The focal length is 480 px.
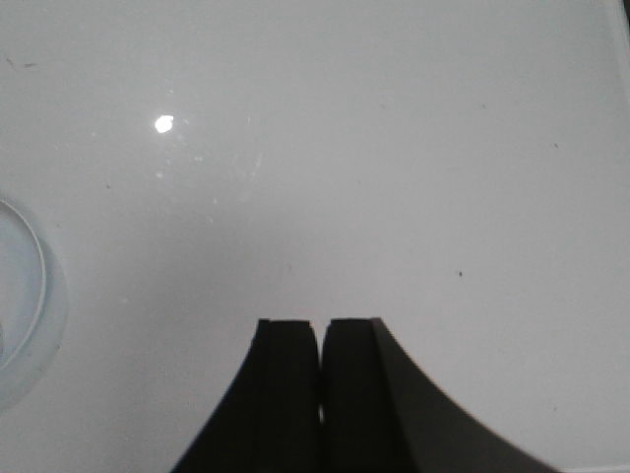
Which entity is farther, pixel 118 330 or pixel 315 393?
pixel 118 330

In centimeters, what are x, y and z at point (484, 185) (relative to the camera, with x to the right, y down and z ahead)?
(16.3, -3.7, 46.0)

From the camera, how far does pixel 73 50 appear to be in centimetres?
48.6

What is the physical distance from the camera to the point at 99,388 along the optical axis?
0.395 m

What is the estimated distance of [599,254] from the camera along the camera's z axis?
444mm

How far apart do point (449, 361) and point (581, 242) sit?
16.7cm

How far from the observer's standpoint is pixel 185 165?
455 mm

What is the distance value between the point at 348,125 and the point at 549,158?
19.6 cm

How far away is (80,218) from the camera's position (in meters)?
0.436

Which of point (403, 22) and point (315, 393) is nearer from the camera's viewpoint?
point (315, 393)

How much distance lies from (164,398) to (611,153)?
0.467 meters

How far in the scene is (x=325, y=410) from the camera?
0.087 metres

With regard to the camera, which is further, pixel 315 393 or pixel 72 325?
pixel 72 325

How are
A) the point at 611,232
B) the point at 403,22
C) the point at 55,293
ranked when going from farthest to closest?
the point at 403,22 → the point at 611,232 → the point at 55,293

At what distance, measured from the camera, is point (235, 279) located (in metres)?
0.425

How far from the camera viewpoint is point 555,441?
39.6cm

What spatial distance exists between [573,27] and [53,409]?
0.612 metres

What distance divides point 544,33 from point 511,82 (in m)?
0.074

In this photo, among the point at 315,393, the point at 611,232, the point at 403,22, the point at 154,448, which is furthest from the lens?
the point at 403,22

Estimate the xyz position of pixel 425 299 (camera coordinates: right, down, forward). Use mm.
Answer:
(100, 65, 427)

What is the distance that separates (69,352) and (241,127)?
24.7 centimetres

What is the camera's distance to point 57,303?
0.414m

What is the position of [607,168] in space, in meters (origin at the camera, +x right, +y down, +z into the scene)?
(0.284, -0.054, 0.470)
